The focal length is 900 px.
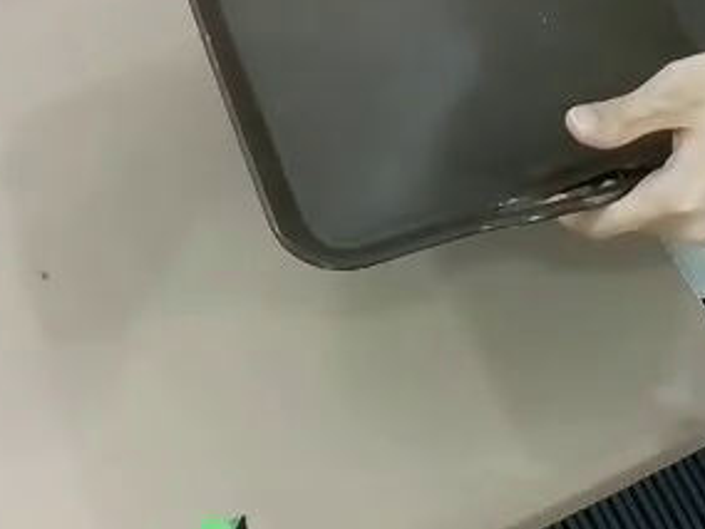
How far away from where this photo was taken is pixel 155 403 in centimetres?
56.9

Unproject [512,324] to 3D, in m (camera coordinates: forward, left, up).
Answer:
(0.585, -0.106, -0.040)

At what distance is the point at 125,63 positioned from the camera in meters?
0.69

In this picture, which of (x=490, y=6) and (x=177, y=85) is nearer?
(x=490, y=6)

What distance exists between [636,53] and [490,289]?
20.0 cm

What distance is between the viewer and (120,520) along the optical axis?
536 millimetres

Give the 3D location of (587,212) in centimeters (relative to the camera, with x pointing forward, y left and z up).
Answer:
(40.6, -10.9, 2.5)

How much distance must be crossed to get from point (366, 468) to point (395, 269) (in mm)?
138

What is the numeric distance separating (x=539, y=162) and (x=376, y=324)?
0.20 m

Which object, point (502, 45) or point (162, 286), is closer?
point (502, 45)

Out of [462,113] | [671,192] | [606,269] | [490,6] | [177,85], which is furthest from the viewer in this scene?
[177,85]

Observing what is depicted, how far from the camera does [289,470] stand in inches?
21.53

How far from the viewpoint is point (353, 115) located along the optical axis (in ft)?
1.44

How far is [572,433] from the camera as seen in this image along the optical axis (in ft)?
1.80

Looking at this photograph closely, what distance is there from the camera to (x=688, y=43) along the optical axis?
18.23 inches

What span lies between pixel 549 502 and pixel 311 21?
32.0 centimetres

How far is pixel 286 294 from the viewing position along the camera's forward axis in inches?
23.59

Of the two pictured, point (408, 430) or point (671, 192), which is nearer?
point (671, 192)

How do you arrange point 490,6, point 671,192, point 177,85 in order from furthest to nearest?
point 177,85 > point 490,6 > point 671,192

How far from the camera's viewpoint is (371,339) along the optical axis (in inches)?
22.98

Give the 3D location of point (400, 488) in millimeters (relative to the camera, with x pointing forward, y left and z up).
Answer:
(538, -28, -138)

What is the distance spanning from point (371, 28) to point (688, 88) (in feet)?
0.58

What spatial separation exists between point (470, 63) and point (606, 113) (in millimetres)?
102
